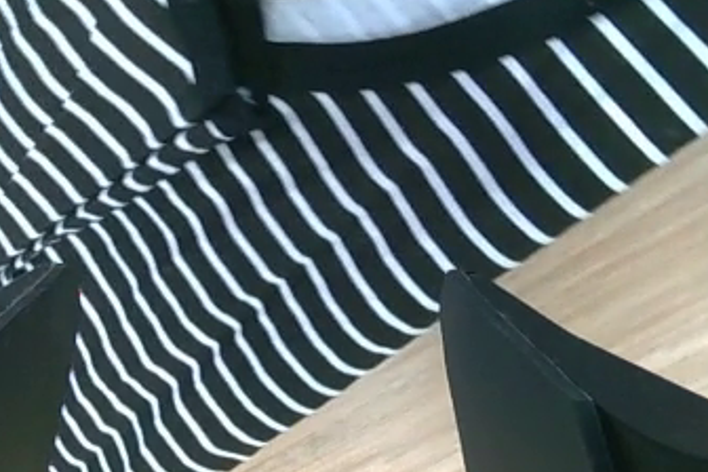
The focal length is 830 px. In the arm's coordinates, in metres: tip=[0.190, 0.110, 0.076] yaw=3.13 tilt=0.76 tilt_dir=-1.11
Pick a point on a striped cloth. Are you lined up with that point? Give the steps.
Striped cloth: at (36, 100)
Where the gripper would land if it went straight down: (351, 225)
Gap right in the image ≈ -0.084 m
Gap up in the image ≈ 0.027 m
Image right, in the arm's axes = (cos(yaw), sin(yaw)) = (cos(3.13), sin(3.13)) = (-1.000, 0.012)
Image up, in the arm's axes = (-sin(yaw), cos(yaw)) = (-0.012, -1.000)
Move = gap right × image right + gap up × image up = -0.084 × (-1.000, 0.012) + 0.027 × (-0.012, -1.000) = (0.084, -0.028) m
New position = tip + move = (0.190, 0.110) + (0.084, -0.028) = (0.274, 0.082) m
Length of the move = √(0.084² + (-0.028)²) = 0.089 m
Lined up (within 0.02 m)? 0.089 ≥ 0.02, so no
